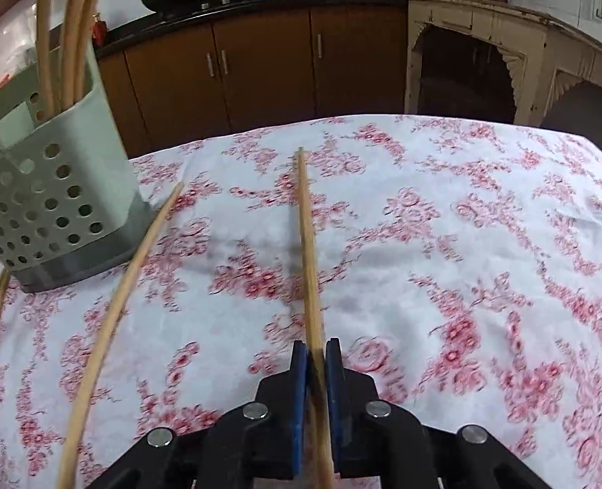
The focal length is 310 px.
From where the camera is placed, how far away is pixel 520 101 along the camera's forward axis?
0.534 meters

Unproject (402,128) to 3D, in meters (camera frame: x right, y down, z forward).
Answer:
(0.097, -0.115, 0.278)

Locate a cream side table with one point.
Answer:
(545, 61)

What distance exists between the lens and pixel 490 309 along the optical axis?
0.442 feet

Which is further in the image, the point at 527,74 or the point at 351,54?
the point at 351,54

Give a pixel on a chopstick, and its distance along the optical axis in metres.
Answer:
(308, 247), 0.173 metres

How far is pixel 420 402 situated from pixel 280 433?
0.069 m

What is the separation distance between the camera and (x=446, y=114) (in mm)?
935

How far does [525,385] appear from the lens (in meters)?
0.103

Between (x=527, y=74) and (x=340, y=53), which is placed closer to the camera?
(x=527, y=74)

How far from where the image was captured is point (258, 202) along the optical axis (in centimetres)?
20.9

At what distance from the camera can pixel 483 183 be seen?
0.700ft

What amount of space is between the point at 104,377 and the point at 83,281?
0.266 ft

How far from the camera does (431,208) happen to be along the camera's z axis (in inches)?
7.61

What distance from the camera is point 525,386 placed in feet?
0.338

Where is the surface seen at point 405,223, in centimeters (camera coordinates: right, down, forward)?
(6.4, -1.3, 18.4)

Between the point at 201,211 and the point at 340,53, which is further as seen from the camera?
the point at 340,53

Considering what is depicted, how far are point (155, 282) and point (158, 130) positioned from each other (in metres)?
1.311

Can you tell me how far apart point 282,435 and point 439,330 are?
9.5cm
